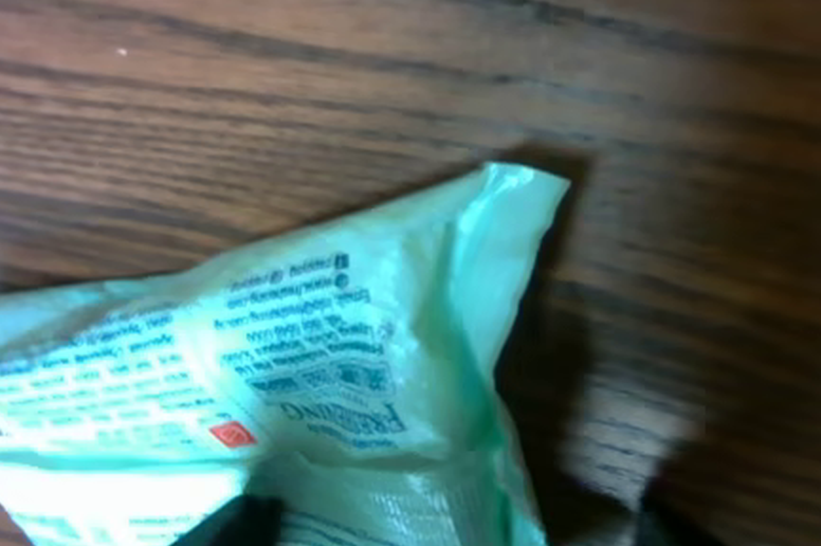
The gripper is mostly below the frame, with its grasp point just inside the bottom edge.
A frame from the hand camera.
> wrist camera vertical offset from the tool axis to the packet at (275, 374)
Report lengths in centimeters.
A correction of 2.7 cm up.
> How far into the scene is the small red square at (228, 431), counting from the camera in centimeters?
The camera is 9.3 cm from the small red square at (228, 431).
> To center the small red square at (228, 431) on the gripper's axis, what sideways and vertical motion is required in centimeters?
Jog 3.4 cm left and 1.5 cm up.
